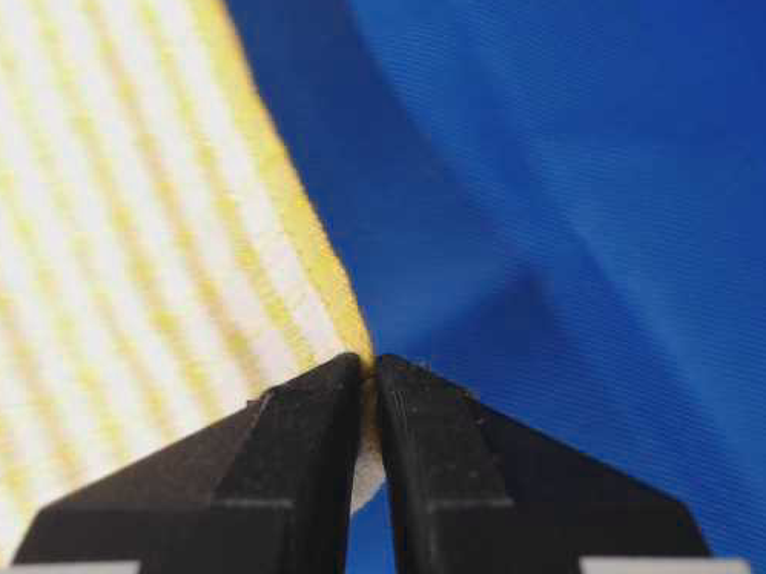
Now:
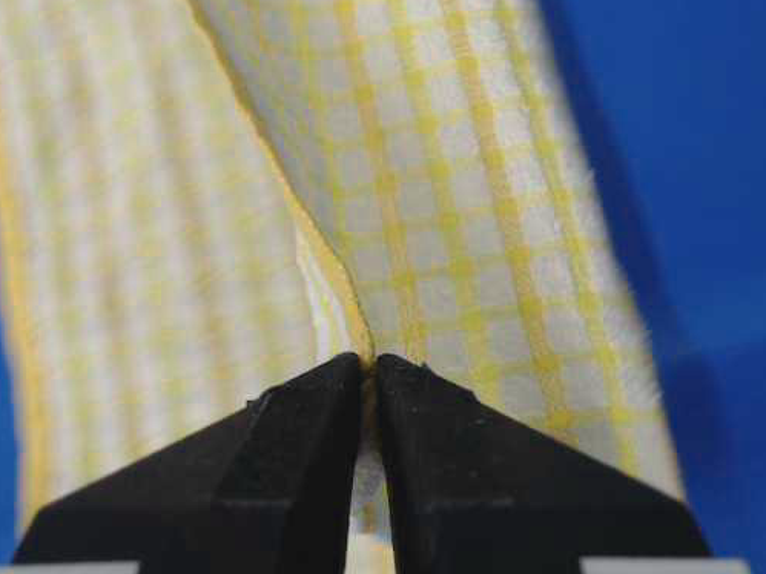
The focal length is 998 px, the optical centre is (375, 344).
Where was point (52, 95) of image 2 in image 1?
out of view
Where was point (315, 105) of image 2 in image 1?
out of view
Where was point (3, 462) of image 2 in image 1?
out of view
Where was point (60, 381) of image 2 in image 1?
out of view
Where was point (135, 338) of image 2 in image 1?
out of view
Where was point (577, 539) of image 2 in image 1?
on the gripper
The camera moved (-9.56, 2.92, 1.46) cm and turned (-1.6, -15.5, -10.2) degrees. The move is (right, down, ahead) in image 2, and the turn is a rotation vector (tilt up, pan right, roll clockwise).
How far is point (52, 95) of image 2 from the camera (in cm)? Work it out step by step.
Same point in image 1: out of view, so can't triangulate
Depth ≈ 27.1 cm
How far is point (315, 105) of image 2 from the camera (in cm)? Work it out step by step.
Same point in image 1: out of view, so can't triangulate
Depth ≈ 24.9 cm
